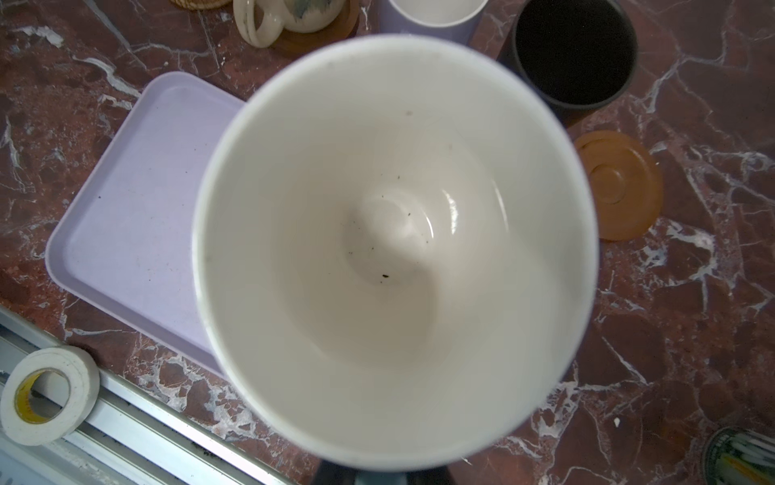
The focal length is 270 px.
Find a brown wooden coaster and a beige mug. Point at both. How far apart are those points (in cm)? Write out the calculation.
Brown wooden coaster: pixel (294, 44), depth ≈ 28.6 cm
Beige mug: pixel (300, 15), depth ≈ 24.9 cm
Offset in the image plane ≈ 1.6 cm
Depth offset = 28.6 - 24.9 = 3.7 cm
Straight-line distance = √(offset in the image plane² + depth offset²) = √(1.6² + 3.7²) = 4.0 cm
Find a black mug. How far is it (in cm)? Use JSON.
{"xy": [569, 49], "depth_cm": 22.7}
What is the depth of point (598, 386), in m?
0.264
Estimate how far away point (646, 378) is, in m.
0.266
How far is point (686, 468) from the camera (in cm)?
25.7
